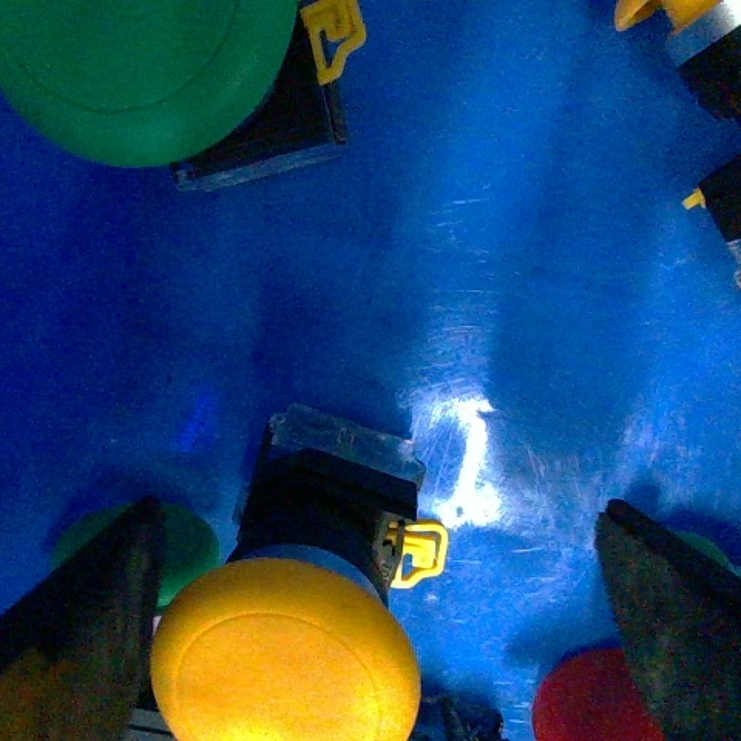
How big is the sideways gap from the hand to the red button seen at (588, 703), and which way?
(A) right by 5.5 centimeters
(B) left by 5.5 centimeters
A
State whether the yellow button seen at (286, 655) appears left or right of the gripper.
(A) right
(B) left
B
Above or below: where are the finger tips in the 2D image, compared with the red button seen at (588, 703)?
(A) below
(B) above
B
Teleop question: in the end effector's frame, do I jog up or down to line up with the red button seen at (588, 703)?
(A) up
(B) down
B
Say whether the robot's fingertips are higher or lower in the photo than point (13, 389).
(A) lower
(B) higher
A
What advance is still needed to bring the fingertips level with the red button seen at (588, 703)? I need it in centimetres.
0.8 centimeters.
